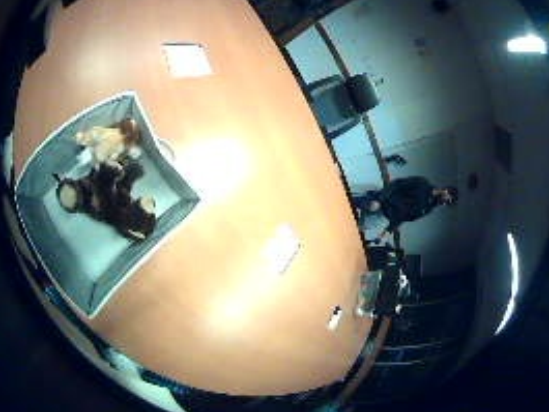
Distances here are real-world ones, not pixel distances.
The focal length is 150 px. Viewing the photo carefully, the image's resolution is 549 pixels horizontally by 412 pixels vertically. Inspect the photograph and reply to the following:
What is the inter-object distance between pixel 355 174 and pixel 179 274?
3.026 m

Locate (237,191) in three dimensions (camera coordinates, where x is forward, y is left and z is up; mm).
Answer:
(495, 118, 42)

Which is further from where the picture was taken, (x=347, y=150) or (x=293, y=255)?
(x=347, y=150)

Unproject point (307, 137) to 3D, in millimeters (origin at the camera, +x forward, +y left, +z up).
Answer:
(816, -193, 379)

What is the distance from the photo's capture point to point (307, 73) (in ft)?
6.451

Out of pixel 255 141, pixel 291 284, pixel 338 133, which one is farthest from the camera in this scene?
pixel 338 133

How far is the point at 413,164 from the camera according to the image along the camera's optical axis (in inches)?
77.56

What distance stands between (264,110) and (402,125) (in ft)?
7.895

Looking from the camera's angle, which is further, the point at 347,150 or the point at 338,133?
the point at 347,150

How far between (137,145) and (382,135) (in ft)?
9.322

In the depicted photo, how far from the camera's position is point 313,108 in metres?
1.050

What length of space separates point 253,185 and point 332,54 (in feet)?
8.521

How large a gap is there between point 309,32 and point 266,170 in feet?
9.145

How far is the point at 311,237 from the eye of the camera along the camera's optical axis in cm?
78.1

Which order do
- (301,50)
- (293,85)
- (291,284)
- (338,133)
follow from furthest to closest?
1. (301,50)
2. (338,133)
3. (293,85)
4. (291,284)

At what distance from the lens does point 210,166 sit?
42.9cm

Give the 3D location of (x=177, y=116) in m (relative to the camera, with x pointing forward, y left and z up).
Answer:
(0.342, 0.281, 0.227)

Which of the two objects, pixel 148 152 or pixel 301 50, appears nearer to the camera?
pixel 148 152

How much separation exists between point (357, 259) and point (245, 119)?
4.456ft

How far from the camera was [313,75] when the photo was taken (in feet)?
6.364

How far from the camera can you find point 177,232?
369mm

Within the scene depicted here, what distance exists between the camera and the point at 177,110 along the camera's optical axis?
0.339 metres

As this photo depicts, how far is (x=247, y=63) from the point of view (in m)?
0.506
